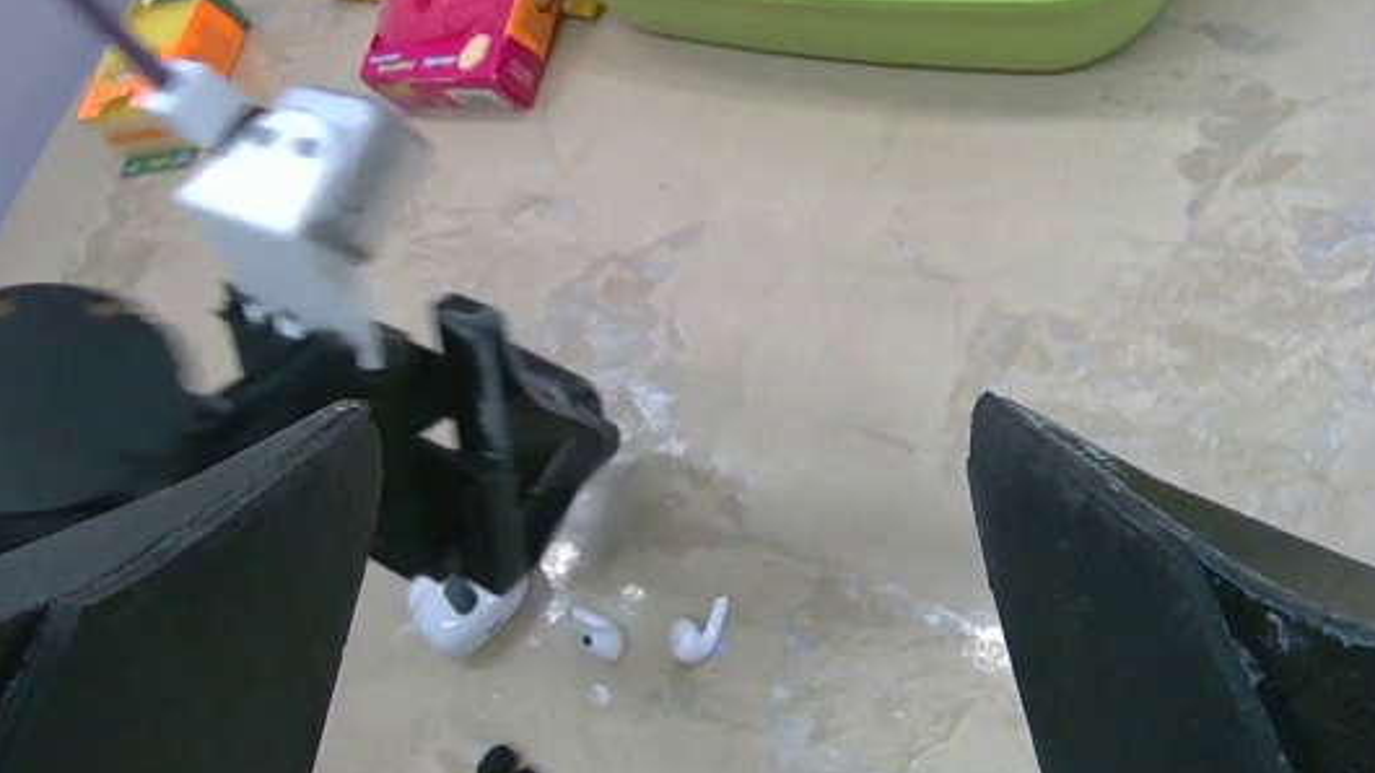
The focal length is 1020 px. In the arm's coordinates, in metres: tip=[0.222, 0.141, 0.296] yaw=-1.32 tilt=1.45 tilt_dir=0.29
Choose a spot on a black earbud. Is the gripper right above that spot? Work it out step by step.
Black earbud: pixel (499, 769)
Going straight down, the gripper lands at: (955, 734)
Gap right in the picture ≈ -0.185 m
Gap up in the picture ≈ -0.004 m
Picture right, in the arm's axes = (cos(yaw), sin(yaw)) = (cos(-1.32), sin(-1.32)) = (0.248, -0.969)
Picture up, in the arm's axes = (-sin(yaw), cos(yaw)) = (0.969, 0.248)
Move = gap right · picture right + gap up · picture up = -0.185 · (0.248, -0.969) + (-0.004) · (0.969, 0.248) = (-0.050, 0.178) m
Target = tip + move = (0.222, 0.141) + (-0.050, 0.178) = (0.172, 0.319) m
Distance to move = √((-0.050)² + 0.178²) = 0.185 m
Lined up (within 0.02 m)? 0.185 ≥ 0.02, so no
